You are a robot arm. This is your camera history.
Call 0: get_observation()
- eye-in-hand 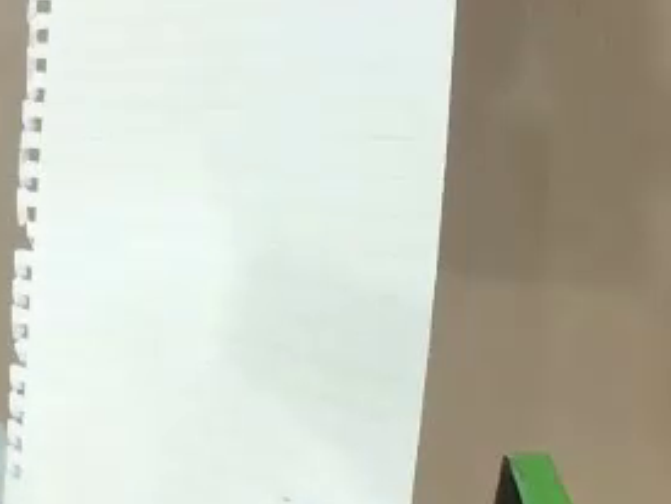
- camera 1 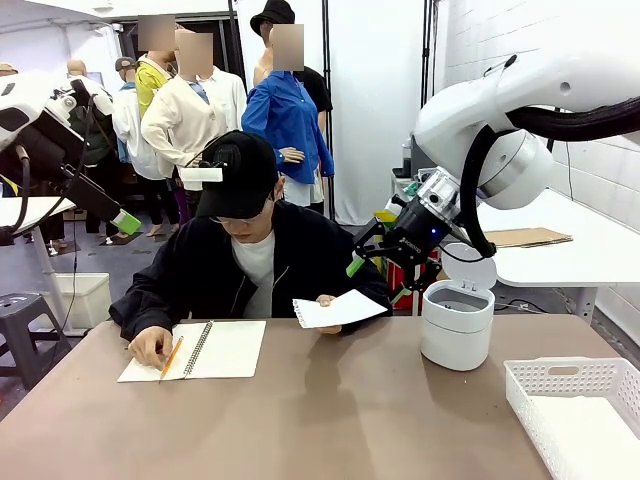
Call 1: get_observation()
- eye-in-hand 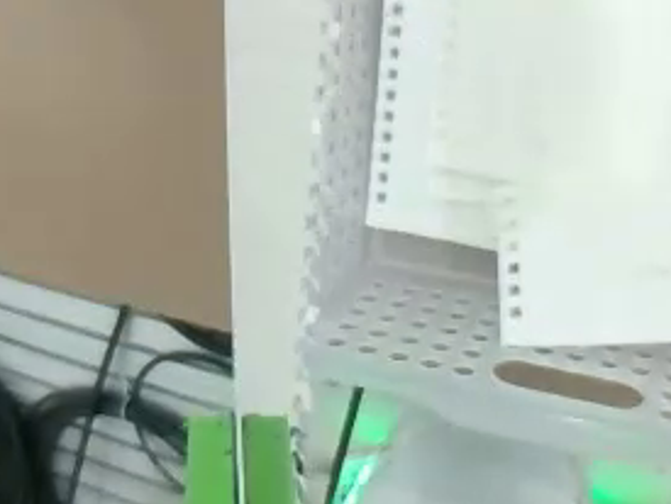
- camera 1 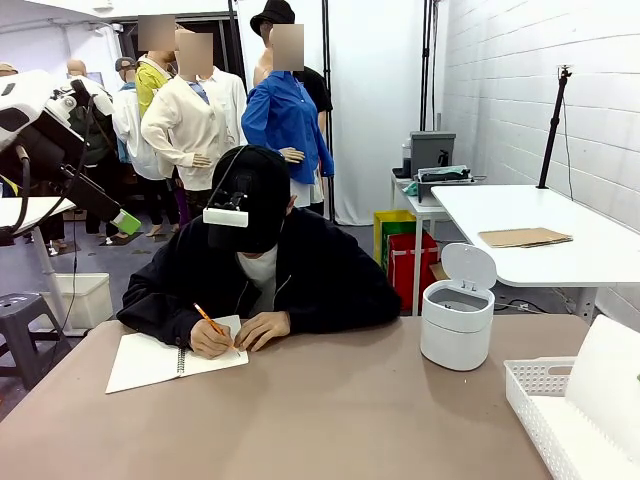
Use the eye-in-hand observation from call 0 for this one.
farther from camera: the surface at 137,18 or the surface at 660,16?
The surface at 660,16

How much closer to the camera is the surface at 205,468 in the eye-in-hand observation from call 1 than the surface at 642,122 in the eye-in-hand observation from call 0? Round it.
0.18 meters

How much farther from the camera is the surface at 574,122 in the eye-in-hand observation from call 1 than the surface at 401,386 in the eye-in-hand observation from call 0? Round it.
0.15 meters

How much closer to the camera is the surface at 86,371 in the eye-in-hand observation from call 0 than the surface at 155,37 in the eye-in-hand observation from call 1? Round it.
0.15 meters

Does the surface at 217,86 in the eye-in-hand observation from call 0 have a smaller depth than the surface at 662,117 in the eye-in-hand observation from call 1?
Yep

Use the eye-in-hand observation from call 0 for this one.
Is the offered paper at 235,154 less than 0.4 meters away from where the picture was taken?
Yep

